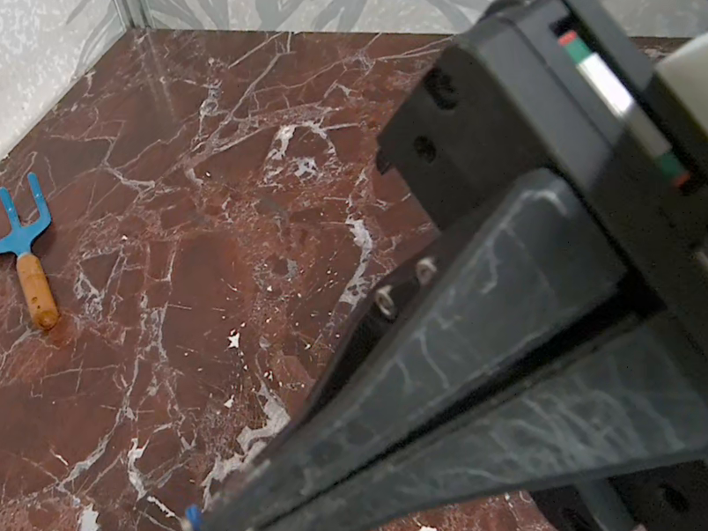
The surface at <123, 35> appears at a camera distance of 0.808 meters.
The surface at <84, 280> appears at a camera distance of 0.489 meters.
The surface at <586, 271> appears at a camera distance of 0.107 meters.
The surface at <52, 357> appears at a camera distance of 0.435 meters.
The surface at <608, 501> appears at a camera distance of 0.151 meters.
The surface at <574, 190> appears at a camera distance of 0.109 meters.
